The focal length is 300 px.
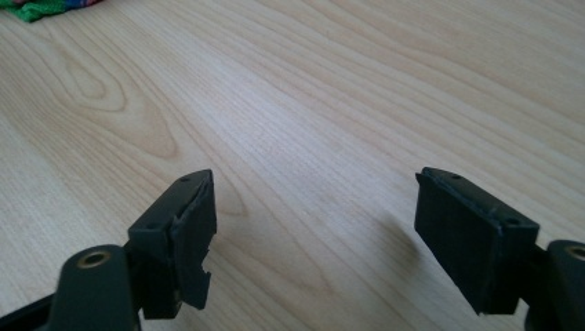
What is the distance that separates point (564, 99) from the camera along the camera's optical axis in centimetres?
14.4

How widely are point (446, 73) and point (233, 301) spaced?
0.472 feet

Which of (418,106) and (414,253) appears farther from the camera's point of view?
(418,106)

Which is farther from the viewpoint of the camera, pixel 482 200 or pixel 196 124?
pixel 196 124

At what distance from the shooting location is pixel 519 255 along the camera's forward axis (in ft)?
0.207

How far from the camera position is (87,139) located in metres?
0.128

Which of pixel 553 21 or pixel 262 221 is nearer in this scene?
pixel 262 221

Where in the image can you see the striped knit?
[42, 8]

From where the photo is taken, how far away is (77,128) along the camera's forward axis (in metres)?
0.131

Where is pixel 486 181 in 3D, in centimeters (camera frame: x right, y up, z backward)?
(8.1, -0.6, -12.3)

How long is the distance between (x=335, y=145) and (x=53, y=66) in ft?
0.473

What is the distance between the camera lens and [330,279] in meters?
0.105

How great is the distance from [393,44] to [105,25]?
0.157 m

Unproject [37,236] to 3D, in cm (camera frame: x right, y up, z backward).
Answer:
(-9.3, -2.6, -10.9)

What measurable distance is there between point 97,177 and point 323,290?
0.325 feet

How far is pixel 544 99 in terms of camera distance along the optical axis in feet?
0.473

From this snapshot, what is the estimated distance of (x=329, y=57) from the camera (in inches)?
6.07

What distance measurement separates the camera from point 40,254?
0.106 m
